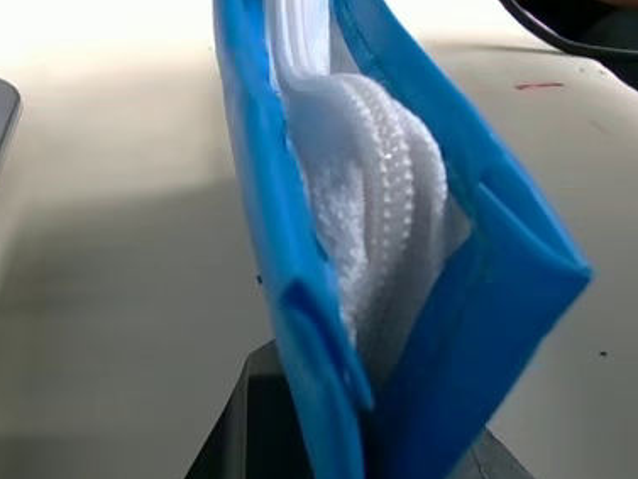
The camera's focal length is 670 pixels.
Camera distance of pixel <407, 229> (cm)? It's about 7cm away.
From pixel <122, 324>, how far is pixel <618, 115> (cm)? I get 22cm.
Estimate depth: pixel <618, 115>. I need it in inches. Depth: 11in.
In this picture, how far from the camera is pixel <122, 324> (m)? Roughly 0.16m from the viewpoint.
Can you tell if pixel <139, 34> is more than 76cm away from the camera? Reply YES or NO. NO
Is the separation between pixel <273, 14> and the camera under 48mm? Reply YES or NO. NO
